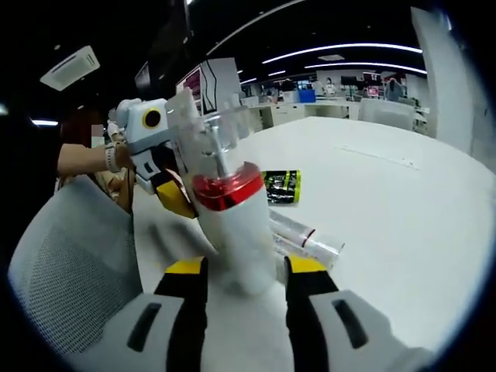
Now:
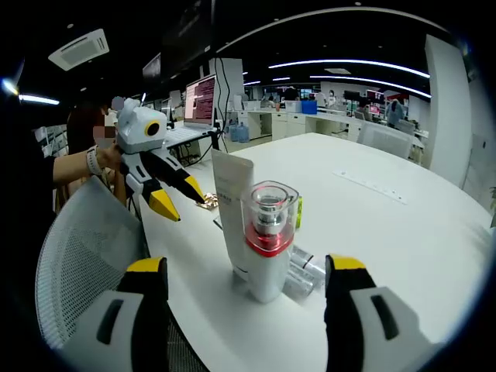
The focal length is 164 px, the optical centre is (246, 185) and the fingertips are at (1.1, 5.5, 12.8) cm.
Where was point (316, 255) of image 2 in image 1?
[319, 229]
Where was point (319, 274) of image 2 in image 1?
[325, 253]
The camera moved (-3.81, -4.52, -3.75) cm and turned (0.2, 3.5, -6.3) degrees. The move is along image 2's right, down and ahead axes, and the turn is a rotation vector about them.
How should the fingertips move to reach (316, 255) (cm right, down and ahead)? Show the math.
Match in image 1: (319, 229)
Lens distortion: too large to triangulate
Depth by eye ≈ 24.1 cm
Right of the camera ≈ 12.1 cm
Down from the camera ≈ 11.9 cm
Offset = (right, down, depth) − fingertips = (12.1, 11.9, 24.1) − (1.1, 5.5, 12.8) = (11.0, 6.4, 11.3) cm
Between the fingers? no
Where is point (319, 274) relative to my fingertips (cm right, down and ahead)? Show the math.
Match in image 1: (325, 253)
Lens distortion: too large to triangulate
Depth by eye ≈ 18.7 cm
Right of the camera ≈ 10.3 cm
Down from the camera ≈ 12.5 cm
Offset = (right, down, depth) − fingertips = (10.3, 12.5, 18.7) − (1.1, 5.5, 12.8) = (9.2, 7.0, 5.9) cm
Between the fingers? no
